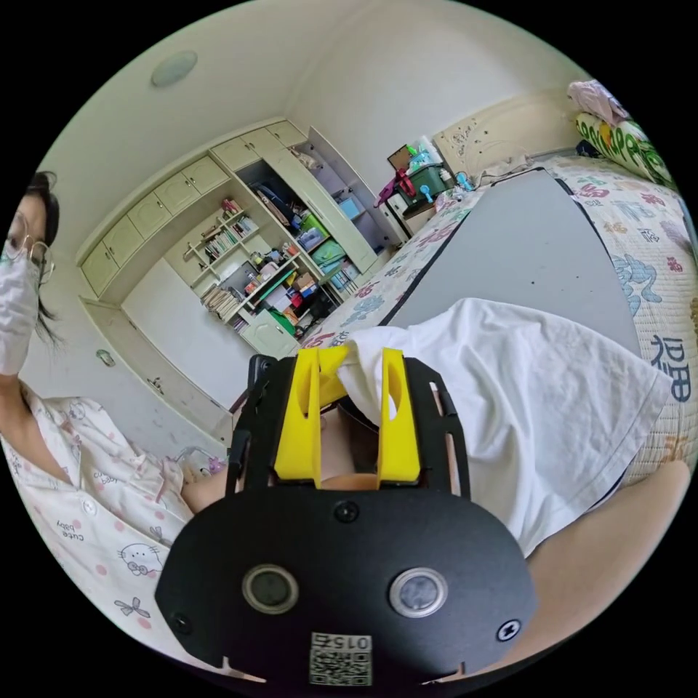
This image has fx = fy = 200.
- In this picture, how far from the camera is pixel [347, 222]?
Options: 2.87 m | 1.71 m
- 2.87 m
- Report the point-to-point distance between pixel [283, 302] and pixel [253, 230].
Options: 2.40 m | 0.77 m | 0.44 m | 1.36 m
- 1.36 m
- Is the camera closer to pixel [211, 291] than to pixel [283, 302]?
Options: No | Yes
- Yes
